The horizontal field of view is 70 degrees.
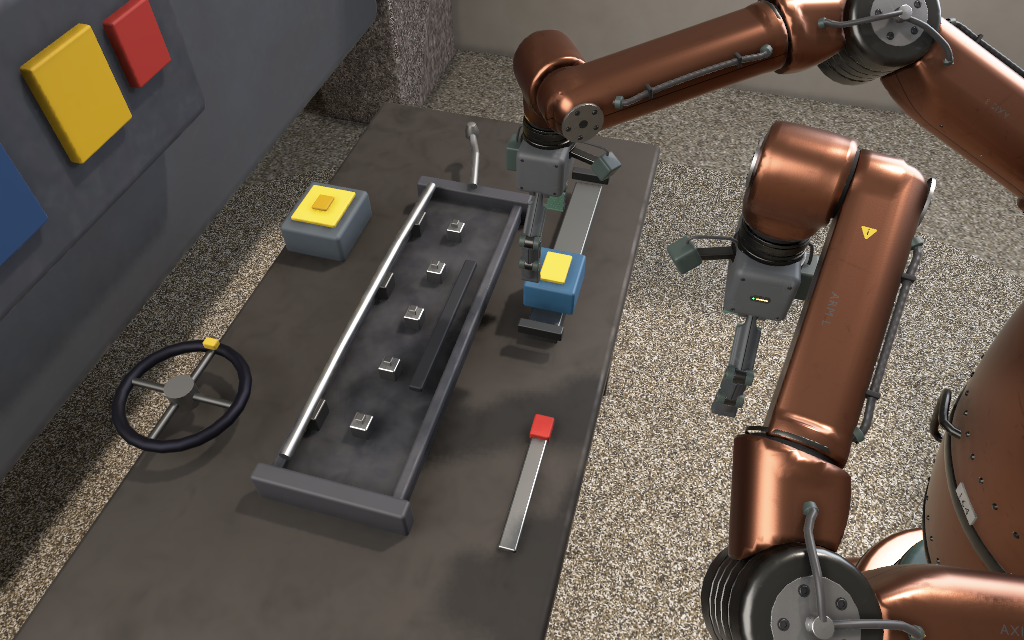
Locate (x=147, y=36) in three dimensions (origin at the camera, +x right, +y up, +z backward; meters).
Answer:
(-0.631, 0.491, -1.259)

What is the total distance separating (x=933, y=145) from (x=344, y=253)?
2.507 meters

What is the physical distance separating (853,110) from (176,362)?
267.1 centimetres

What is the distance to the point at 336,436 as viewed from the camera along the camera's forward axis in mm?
987

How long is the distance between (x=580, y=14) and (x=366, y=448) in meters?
2.503

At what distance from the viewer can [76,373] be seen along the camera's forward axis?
1448 mm

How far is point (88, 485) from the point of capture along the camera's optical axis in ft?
6.089

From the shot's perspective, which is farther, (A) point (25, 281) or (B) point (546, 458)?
(A) point (25, 281)

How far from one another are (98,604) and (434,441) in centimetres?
44.7

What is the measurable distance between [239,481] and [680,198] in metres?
1.981

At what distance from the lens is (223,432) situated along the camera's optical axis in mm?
1026

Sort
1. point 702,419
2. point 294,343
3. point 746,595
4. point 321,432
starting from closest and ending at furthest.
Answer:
point 746,595, point 321,432, point 294,343, point 702,419

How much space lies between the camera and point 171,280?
7.630ft

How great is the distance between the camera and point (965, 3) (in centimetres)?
257.0

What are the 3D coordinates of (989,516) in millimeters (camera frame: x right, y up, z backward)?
(507, -209, -773)

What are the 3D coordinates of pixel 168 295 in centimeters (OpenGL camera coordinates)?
(-107.8, 7.7, -228.3)

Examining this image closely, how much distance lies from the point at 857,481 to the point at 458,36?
241.1 centimetres

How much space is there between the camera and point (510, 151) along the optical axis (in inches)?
35.71

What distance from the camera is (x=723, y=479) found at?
1863mm

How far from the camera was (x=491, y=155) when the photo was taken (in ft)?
4.723

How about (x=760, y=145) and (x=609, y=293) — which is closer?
(x=760, y=145)

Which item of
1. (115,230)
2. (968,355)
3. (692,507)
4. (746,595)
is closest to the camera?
(746,595)
